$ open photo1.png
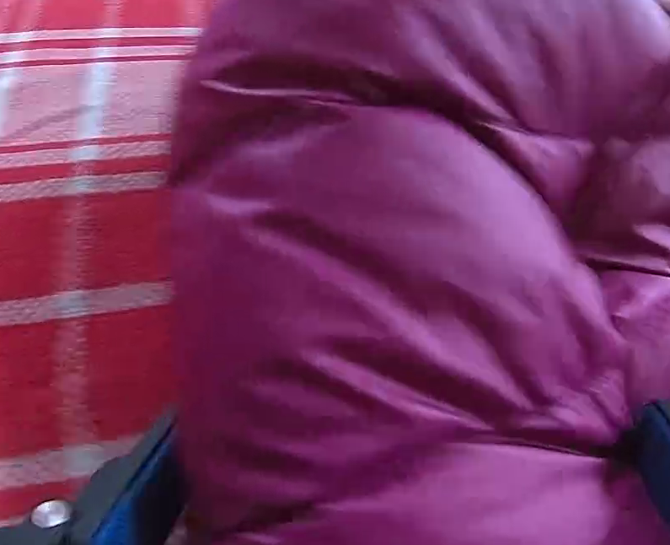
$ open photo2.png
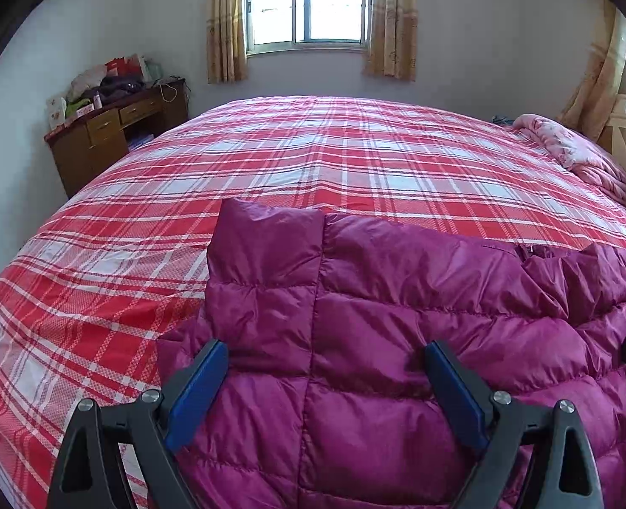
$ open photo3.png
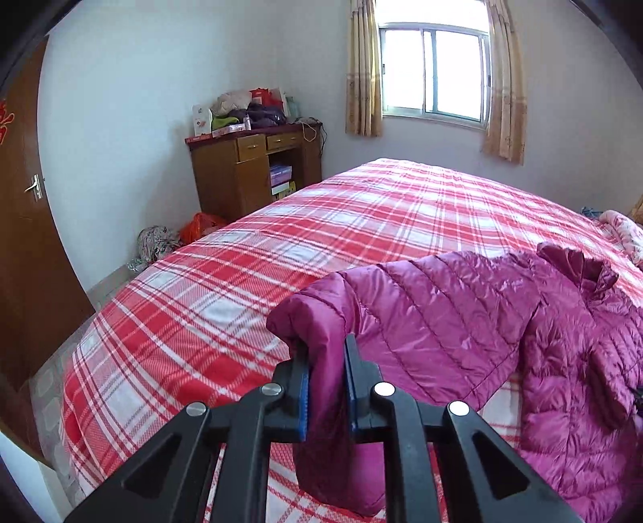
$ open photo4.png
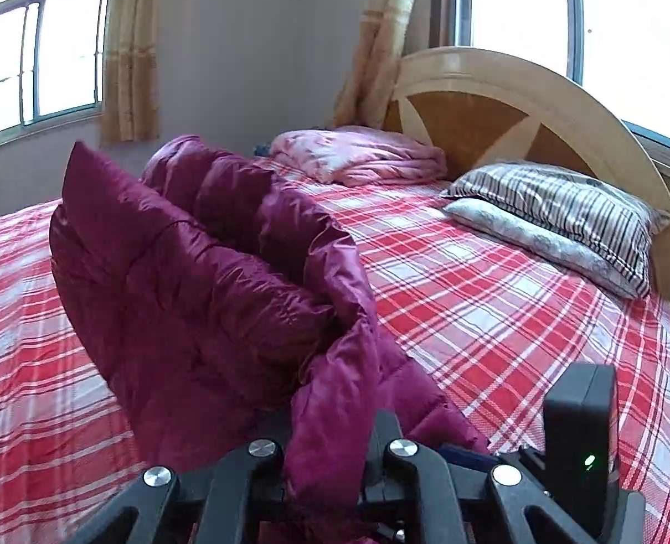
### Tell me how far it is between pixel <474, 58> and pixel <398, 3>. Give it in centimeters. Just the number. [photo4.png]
48.5

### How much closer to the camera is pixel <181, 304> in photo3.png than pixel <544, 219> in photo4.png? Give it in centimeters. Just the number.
40.7

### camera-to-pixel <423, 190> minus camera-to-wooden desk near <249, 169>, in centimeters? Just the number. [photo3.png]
-85.2

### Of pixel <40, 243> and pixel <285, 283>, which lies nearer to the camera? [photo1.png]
pixel <285, 283>

